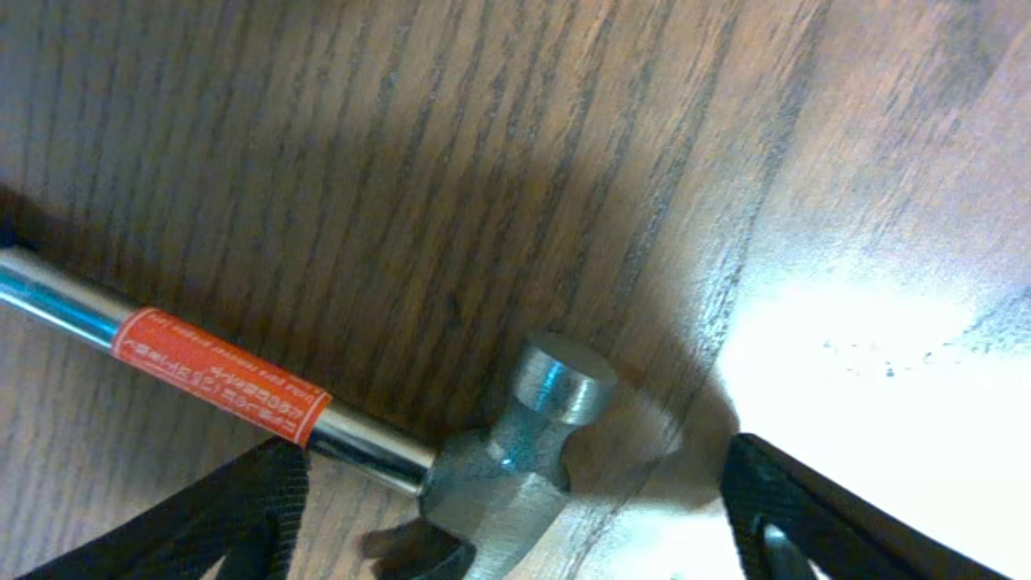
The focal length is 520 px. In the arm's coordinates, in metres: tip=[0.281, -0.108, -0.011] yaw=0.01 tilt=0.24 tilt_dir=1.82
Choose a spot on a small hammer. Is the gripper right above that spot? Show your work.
Small hammer: at (488, 484)
Where the gripper would land: (509, 479)
Offset right in the image ≈ -0.003 m
Offset up in the image ≈ 0.005 m
Image right, in the arm's axes = (cos(yaw), sin(yaw)) = (cos(0.01), sin(0.01)) = (1.000, 0.010)
Image up, in the arm's axes = (-sin(yaw), cos(yaw)) = (-0.010, 1.000)
Move = offset right × image right + offset up × image up = -0.003 × (1.000, 0.010) + 0.005 × (-0.010, 1.000) = (-0.003, 0.005) m
Goal = tip + move = (0.281, -0.108) + (-0.003, 0.005) = (0.278, -0.103) m
Distance to move = √((-0.003)² + 0.005²) = 0.006 m
Lined up (within 0.02 m)? 0.006 < 0.02, so yes
